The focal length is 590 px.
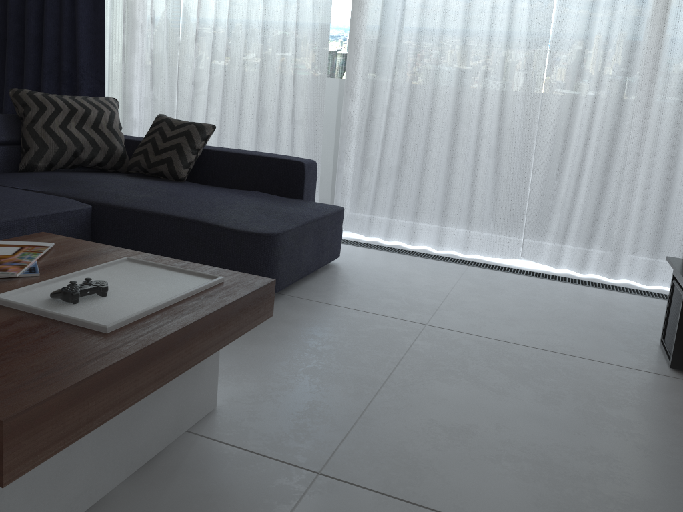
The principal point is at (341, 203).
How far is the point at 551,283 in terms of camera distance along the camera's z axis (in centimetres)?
304

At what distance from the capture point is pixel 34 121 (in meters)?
3.15

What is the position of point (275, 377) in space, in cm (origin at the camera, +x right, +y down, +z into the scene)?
(-19, 51, 173)

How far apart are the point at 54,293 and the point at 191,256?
1.18m

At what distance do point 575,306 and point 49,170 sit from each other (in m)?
2.76

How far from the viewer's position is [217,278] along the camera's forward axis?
4.78 ft

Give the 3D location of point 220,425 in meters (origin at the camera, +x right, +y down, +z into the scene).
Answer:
(-0.30, 0.55, 1.45)

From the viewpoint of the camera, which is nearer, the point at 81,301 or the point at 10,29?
the point at 81,301

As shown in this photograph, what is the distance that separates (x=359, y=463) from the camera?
1.34 m

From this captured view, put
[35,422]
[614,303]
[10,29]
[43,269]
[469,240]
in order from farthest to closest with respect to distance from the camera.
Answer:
1. [10,29]
2. [469,240]
3. [614,303]
4. [43,269]
5. [35,422]

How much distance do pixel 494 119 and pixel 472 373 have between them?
1823 mm

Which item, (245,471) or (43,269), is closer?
(245,471)

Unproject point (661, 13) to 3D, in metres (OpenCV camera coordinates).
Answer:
(1.61, -0.96, 2.96)

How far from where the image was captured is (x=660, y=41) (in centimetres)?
297

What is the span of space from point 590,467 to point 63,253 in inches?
57.3

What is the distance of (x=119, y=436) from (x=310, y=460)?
425mm

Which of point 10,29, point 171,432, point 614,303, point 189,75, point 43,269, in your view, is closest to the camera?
point 171,432

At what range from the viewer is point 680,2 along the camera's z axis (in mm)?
2963

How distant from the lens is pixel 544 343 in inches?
86.1

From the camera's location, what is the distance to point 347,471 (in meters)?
1.31

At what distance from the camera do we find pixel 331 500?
1.21 meters

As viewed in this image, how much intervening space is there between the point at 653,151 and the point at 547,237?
698 millimetres

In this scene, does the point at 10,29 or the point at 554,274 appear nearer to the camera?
the point at 554,274
